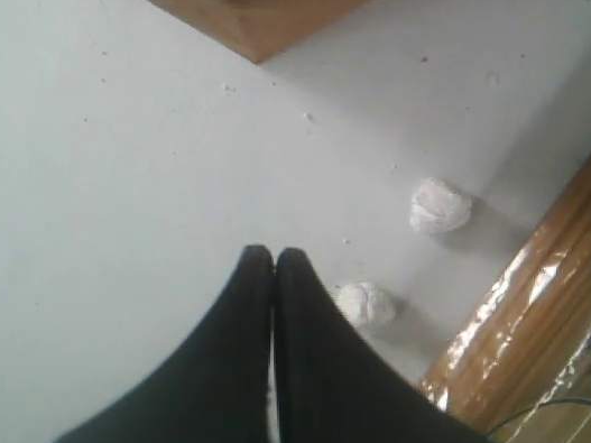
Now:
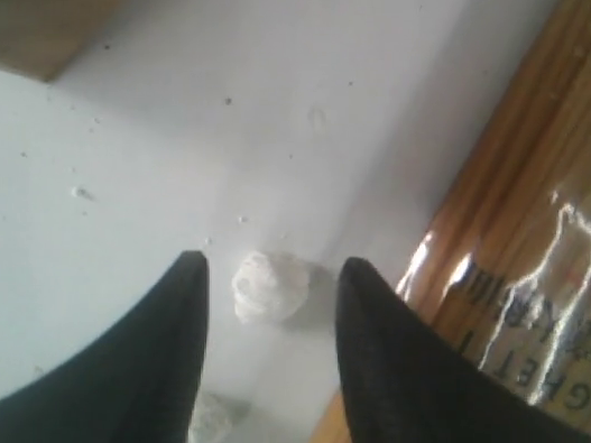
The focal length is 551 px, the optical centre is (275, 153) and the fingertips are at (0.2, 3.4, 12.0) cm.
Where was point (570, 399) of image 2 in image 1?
out of view
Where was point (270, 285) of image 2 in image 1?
[446, 197]
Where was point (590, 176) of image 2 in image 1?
out of view
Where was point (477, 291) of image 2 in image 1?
out of view
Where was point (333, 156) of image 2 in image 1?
[500, 112]
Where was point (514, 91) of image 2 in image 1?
out of view
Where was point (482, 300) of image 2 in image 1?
out of view
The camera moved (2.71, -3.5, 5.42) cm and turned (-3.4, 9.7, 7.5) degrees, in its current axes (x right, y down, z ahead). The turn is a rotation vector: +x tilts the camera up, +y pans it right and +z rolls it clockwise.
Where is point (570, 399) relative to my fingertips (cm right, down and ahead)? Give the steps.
Match in image 1: out of view, so can't triangulate
Estimated depth ≈ 13.8 cm
Right of the camera = (x - centre x) × depth / focal length = (570 - 275) × 13.8 / 551 = 7.4 cm
Down from the camera = (y - centre y) × depth / focal length = (399 - 153) × 13.8 / 551 = 6.2 cm
Offset = (right, down, depth) - fingertips = (7.4, 6.2, 13.8) - (0.2, 3.4, 12.0) = (7.2, 2.8, 1.8) cm
Between the fingers? no
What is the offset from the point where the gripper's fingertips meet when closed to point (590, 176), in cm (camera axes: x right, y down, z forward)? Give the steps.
Match in image 1: out of view, so can't triangulate
Estimated depth ≈ 13.2 cm
Right of the camera = (x - centre x) × depth / focal length = (590 - 275) × 13.2 / 551 = 7.5 cm
Down from the camera = (y - centre y) × depth / focal length = (176 - 153) × 13.2 / 551 = 0.6 cm
Offset = (right, down, depth) - fingertips = (7.5, 0.6, 13.2) - (0.2, 3.4, 12.0) = (7.3, -2.8, 1.2) cm
Between the fingers? no
